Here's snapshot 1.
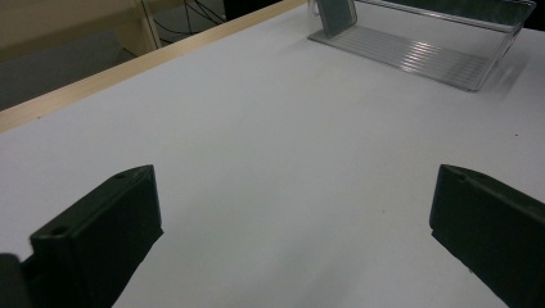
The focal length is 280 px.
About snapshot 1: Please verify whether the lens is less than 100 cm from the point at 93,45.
No
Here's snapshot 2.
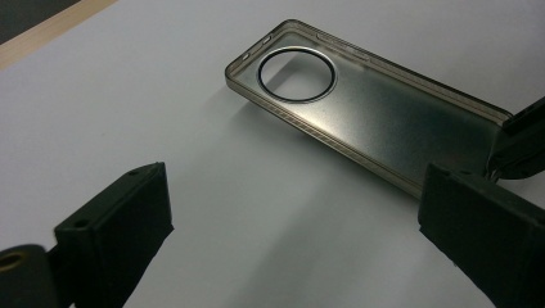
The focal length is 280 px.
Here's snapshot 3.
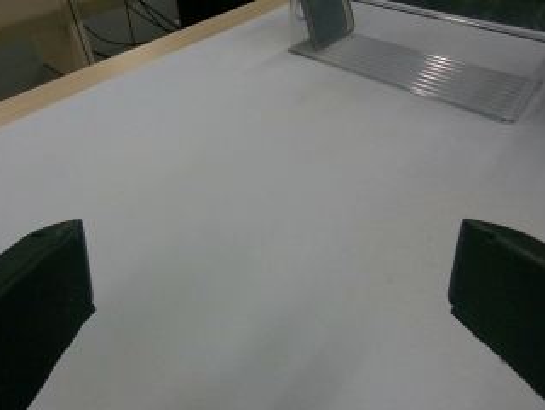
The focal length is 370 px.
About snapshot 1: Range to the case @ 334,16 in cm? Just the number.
41.0
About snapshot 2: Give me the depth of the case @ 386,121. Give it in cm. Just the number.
18.7
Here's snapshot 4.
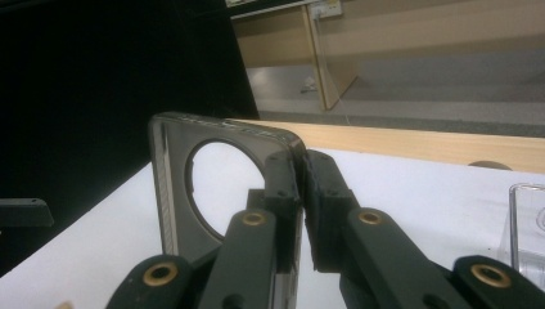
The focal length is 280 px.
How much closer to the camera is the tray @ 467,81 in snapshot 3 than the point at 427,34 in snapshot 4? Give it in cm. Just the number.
95.7
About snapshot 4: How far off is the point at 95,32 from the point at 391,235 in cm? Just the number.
133.7
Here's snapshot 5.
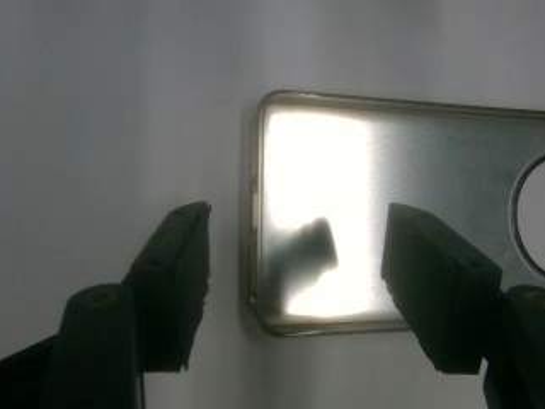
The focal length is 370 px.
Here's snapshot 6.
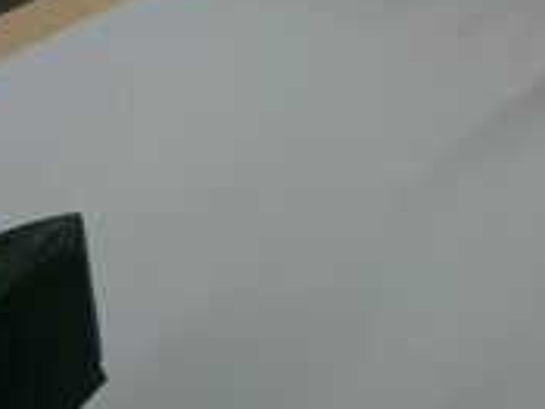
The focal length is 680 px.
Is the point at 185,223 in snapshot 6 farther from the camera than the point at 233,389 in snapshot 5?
Yes
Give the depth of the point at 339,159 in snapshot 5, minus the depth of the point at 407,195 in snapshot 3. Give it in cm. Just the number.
-14.9
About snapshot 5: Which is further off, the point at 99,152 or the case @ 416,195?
case @ 416,195
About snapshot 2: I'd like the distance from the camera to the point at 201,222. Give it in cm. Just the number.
17.0
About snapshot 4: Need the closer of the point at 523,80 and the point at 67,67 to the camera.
point at 67,67
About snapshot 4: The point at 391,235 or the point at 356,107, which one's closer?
point at 391,235
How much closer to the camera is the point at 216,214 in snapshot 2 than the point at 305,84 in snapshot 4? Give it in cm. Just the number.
218.7
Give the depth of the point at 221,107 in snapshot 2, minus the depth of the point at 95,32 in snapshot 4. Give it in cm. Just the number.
-86.0
